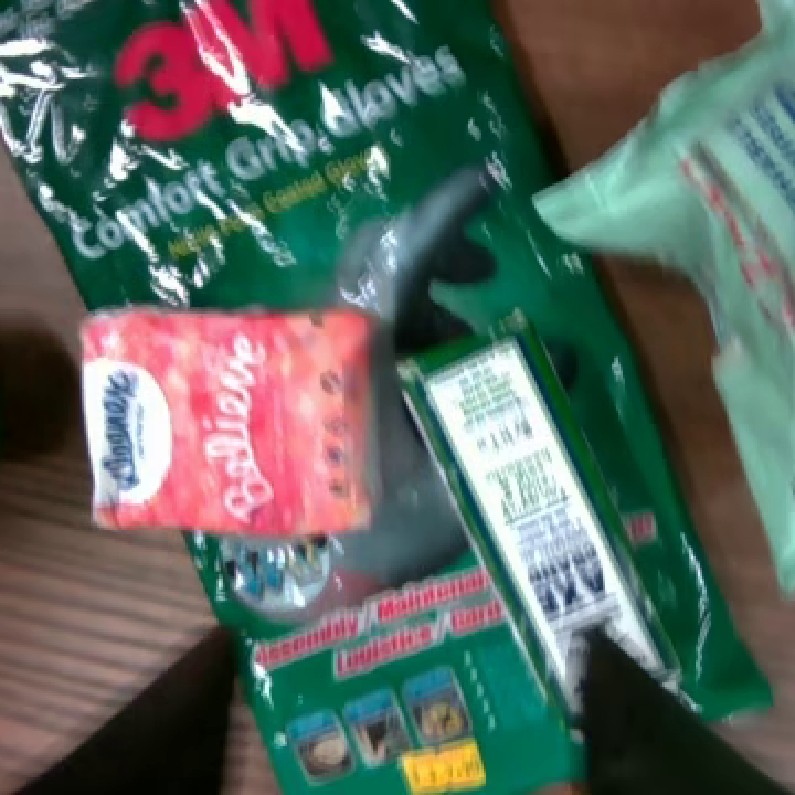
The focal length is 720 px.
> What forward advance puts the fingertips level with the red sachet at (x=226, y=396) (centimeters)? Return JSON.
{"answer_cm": 8.4}
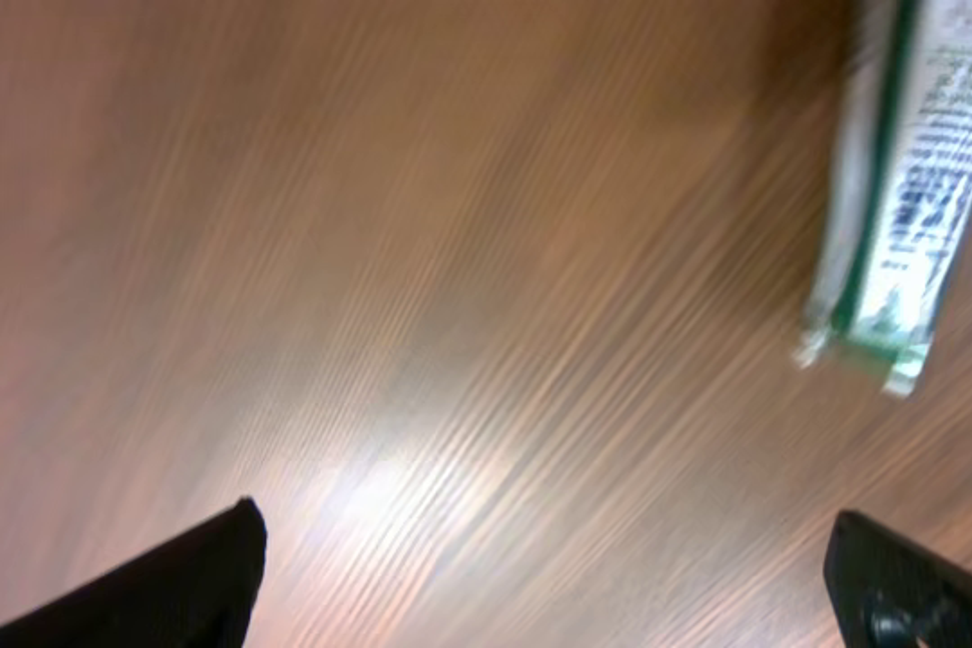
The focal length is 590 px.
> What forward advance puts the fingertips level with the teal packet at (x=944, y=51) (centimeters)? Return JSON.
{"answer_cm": 4.9}
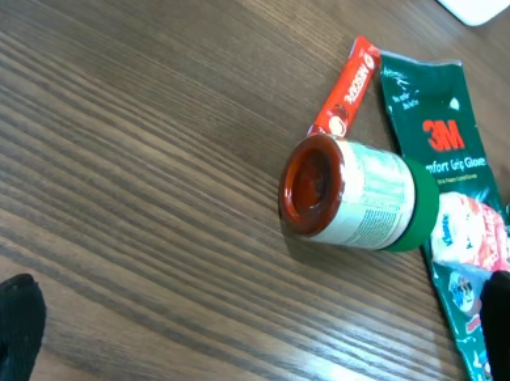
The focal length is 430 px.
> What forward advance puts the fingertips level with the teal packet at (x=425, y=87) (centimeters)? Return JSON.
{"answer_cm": 31.3}
